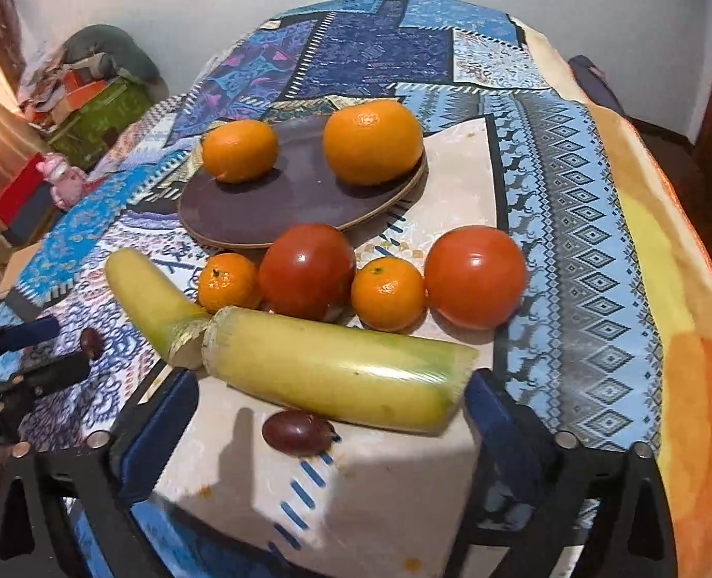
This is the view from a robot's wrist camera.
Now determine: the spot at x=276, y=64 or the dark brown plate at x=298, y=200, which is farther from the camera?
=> The spot at x=276, y=64.
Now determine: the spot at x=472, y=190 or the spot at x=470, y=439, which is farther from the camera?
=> The spot at x=472, y=190.
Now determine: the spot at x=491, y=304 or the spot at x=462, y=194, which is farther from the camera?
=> The spot at x=462, y=194.
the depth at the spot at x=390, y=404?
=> ~4.2 inches.
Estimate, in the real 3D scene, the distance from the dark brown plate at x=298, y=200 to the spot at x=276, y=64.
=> ~12.9 inches.
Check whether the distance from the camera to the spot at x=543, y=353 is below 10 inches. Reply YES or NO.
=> YES.
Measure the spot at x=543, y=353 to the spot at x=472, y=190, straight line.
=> ~4.3 inches.
